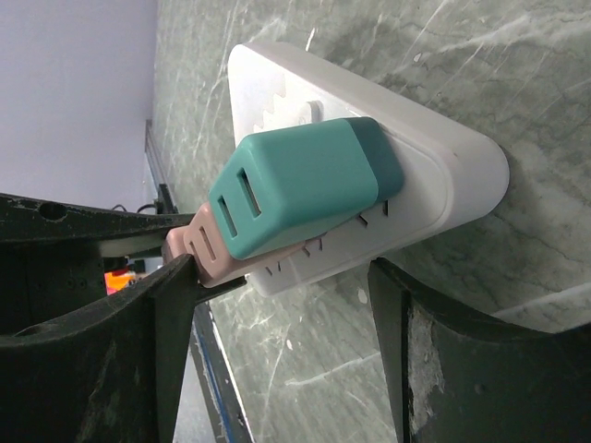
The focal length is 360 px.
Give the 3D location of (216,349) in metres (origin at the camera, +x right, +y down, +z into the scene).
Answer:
(-0.096, 0.146, 0.405)

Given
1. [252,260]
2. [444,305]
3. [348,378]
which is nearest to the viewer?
[444,305]

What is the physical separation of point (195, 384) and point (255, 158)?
47.5 centimetres

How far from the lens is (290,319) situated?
24.9cm

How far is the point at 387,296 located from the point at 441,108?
0.072m

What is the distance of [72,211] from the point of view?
0.147 metres

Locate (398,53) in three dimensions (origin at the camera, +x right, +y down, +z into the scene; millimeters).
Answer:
(40, -69, 150)

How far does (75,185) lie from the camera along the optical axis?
2.421 feet

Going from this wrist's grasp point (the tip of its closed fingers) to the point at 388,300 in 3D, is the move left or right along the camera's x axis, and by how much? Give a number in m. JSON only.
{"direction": "right", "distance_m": 0.033}

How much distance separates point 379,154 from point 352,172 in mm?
13

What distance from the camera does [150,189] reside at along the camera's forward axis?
739 mm

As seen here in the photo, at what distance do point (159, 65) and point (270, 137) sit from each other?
0.600m

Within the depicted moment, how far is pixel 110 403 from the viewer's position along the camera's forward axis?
8.0 cm

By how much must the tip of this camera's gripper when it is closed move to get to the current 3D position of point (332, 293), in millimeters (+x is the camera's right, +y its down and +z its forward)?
(20, 24, 53)

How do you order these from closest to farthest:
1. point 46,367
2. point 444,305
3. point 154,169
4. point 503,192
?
1. point 46,367
2. point 444,305
3. point 503,192
4. point 154,169

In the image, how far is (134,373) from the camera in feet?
0.298

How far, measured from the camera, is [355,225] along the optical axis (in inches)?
5.23

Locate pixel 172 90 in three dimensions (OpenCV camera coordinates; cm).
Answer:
(-19.0, -18.7, 52.7)

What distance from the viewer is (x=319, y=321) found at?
0.216 meters

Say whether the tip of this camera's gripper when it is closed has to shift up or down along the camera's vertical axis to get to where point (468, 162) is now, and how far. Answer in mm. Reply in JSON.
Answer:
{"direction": "up", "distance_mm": 33}

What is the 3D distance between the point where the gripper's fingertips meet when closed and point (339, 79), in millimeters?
77

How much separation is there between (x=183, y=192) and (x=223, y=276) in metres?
0.397

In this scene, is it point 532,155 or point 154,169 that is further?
point 154,169

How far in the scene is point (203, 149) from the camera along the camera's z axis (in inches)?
15.84

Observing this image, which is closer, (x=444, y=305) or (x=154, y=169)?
(x=444, y=305)

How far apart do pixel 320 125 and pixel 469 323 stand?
6.3 cm
